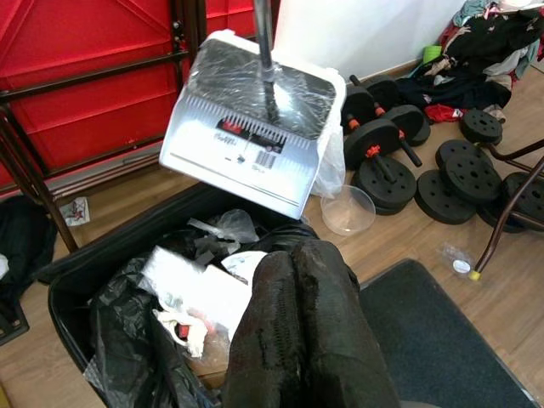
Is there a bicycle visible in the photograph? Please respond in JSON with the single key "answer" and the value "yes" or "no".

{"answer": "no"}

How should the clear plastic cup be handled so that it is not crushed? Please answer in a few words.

Grip it gently by its sides.

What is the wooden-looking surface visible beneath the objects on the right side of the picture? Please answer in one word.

Floor

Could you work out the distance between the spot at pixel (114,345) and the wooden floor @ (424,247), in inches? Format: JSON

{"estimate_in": 33.3}

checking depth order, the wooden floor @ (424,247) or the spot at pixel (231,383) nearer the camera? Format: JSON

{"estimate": "spot at pixel (231,383)"}

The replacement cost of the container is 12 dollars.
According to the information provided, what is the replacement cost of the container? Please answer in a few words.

12 dollars

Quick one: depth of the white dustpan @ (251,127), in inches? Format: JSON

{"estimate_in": 20.3}

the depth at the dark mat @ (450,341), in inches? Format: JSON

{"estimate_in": 34.4}

